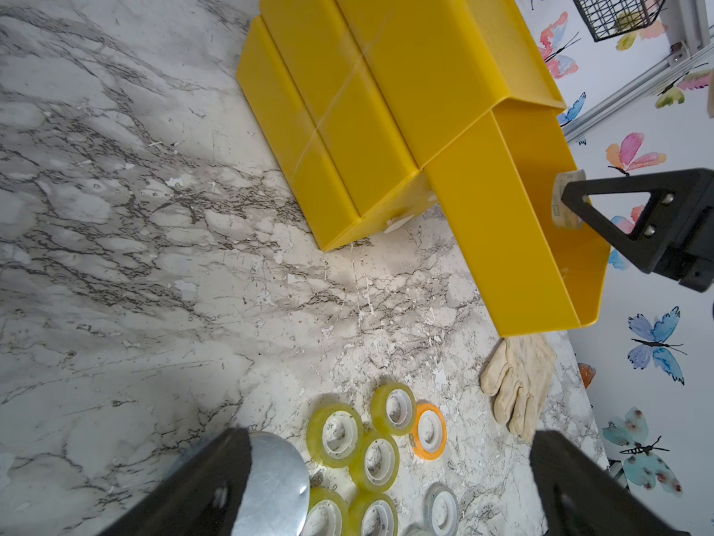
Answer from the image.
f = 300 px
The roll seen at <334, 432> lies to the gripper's left.
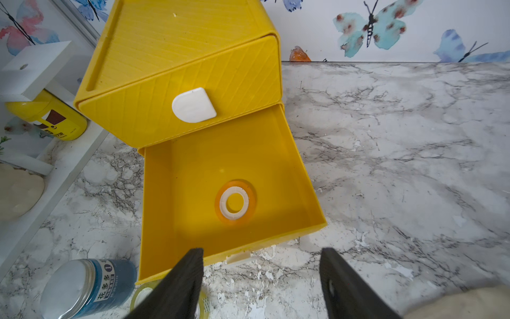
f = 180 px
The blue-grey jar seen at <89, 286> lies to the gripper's left.
